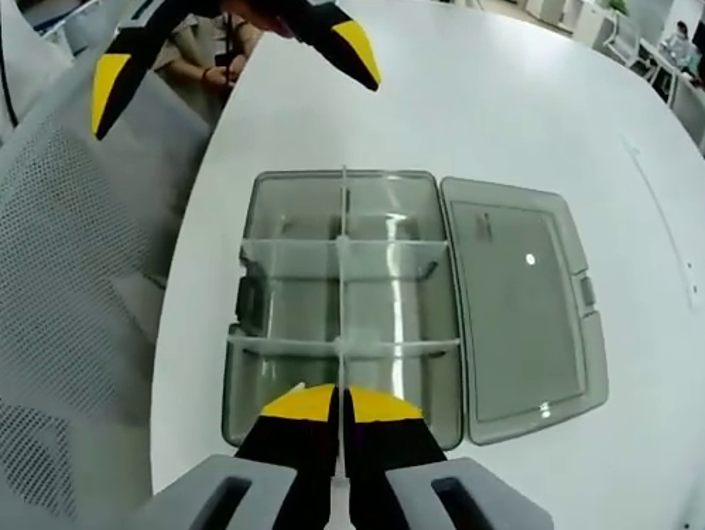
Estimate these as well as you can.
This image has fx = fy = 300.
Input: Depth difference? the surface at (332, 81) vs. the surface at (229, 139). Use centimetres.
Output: 4.0 centimeters
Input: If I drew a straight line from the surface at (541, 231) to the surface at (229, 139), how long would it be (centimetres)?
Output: 28.6 centimeters
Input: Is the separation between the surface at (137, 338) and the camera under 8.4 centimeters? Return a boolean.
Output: false
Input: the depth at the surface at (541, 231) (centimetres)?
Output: 18.7 centimeters
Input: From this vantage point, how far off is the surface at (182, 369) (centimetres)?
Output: 17.0 centimeters
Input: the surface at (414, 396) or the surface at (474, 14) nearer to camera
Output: the surface at (414, 396)
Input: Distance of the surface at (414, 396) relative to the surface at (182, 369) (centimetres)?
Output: 15.1 centimeters
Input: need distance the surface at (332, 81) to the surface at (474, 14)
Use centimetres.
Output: 47.6 centimeters
